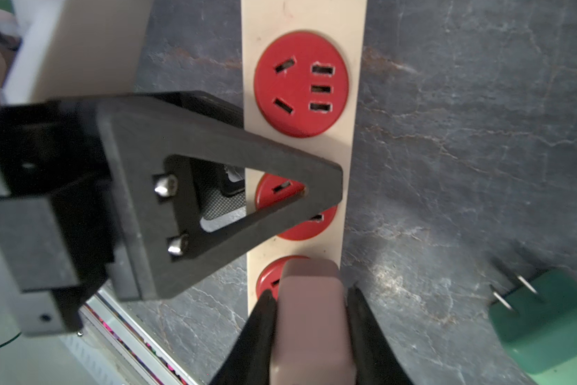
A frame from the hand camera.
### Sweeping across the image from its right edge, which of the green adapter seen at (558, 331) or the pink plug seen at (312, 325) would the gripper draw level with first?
The green adapter.

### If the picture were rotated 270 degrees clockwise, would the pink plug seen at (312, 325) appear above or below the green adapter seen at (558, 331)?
Below.

